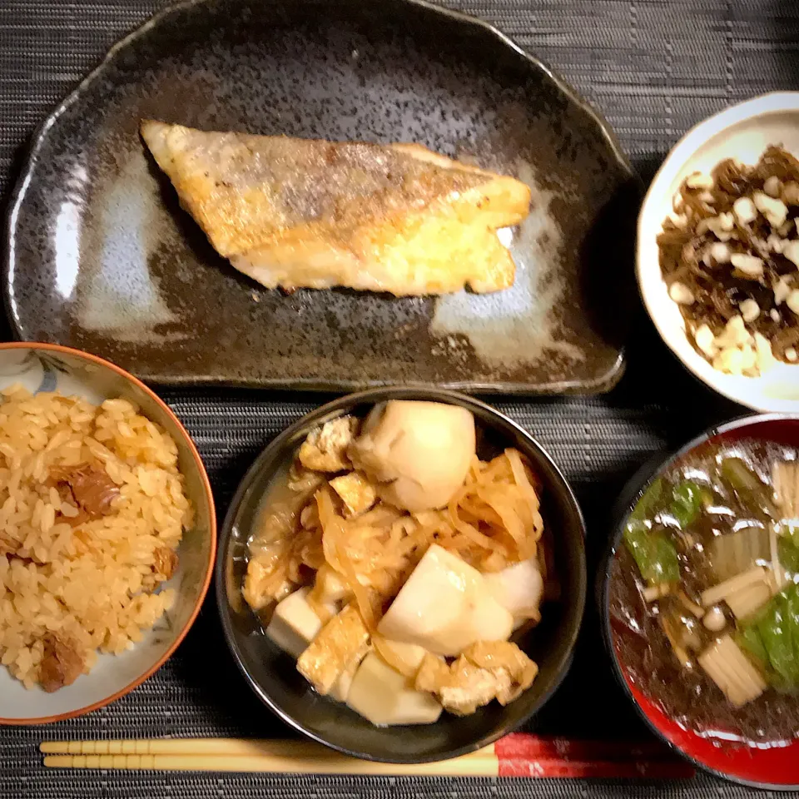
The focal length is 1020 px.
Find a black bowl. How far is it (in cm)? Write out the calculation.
Pixel: (336, 714)
Endpoints: (230, 644), (583, 554)
Size in the image = √((583 - 230)² + (644 - 554)²) = 364 px
Physical size ≈ 12.0 cm
Depth = focal length · physical size / size in the image = 1020 · 12.0 / 364 = 33.6 cm
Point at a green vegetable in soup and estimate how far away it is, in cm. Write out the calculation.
Pixel: (652, 553)
Endpoints: (629, 521), (673, 582)
Size in the image = √((673 - 629)² + (582 - 521)²) = 75 px
Physical size ≈ 2.5 cm
Depth = focal length · physical size / size in the image = 1020 · 2.5 / 75 = 34.0 cm
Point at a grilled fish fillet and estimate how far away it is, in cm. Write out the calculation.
Pixel: (341, 210)
Endpoints: (158, 164), (504, 247)
Size in the image = √((504 - 158)² + (247 - 164)²) = 356 px
Physical size ≈ 12.5 cm
Depth = focal length · physical size / size in the image = 1020 · 12.5 / 356 = 35.8 cm
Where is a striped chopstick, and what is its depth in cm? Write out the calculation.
Pixel: (334, 763)
Endpoints: (44, 753), (688, 768)
Size in the image = √((688 - 44)² + (768 - 753)²) = 644 px
Physical size ≈ 22.5 cm
Depth = focal length · physical size / size in the image = 1020 · 22.5 / 644 = 35.6 cm
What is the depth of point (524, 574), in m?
0.340
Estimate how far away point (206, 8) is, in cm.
35.3
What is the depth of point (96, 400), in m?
0.349
